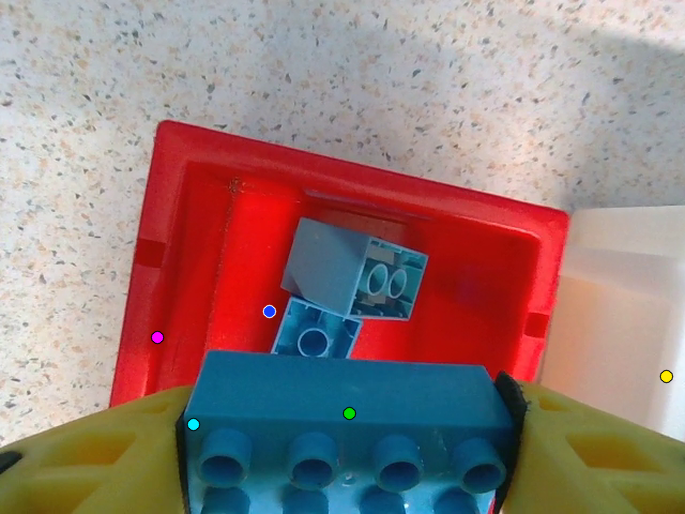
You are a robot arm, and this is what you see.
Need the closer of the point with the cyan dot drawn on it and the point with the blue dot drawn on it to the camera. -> The point with the cyan dot drawn on it
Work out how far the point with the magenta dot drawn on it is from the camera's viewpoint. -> Roughly 11.4 cm
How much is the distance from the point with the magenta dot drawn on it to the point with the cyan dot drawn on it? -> Roughly 5.0 cm
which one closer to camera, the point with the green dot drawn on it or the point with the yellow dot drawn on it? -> The point with the green dot drawn on it
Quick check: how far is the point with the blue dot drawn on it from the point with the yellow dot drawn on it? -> Roughly 15.0 cm
